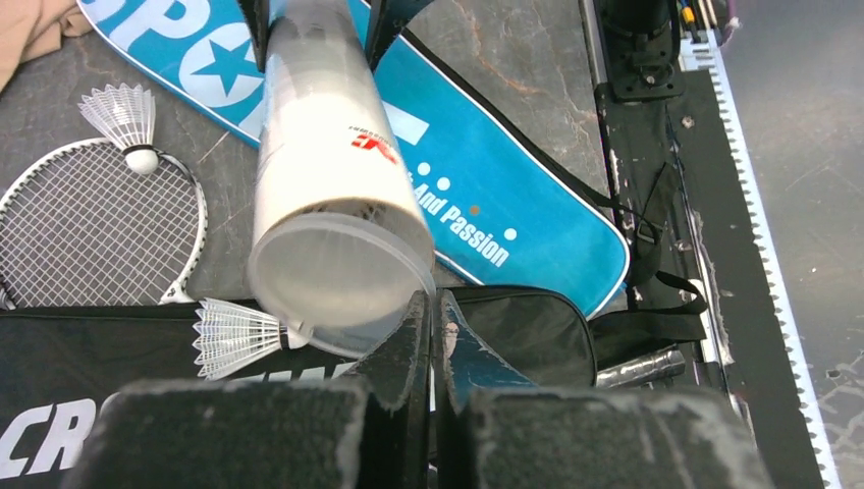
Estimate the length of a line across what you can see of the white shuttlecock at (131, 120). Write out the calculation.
Real span ≈ 5.7 cm
Endpoints: (110, 140), (154, 100)
Apparent span = √((154 - 110)² + (140 - 100)²) = 59 px
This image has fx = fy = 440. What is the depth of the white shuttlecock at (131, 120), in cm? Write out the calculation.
Distance from the camera = focal length × real span / apparent span = 440 × 5.7 / 59 = 42.5 cm
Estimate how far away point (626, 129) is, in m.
0.433
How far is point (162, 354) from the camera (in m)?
0.353
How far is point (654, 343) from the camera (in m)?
0.345
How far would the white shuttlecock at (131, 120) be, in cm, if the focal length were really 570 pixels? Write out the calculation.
Distance from the camera = focal length × real span / apparent span = 570 × 5.7 / 59 = 55.1 cm
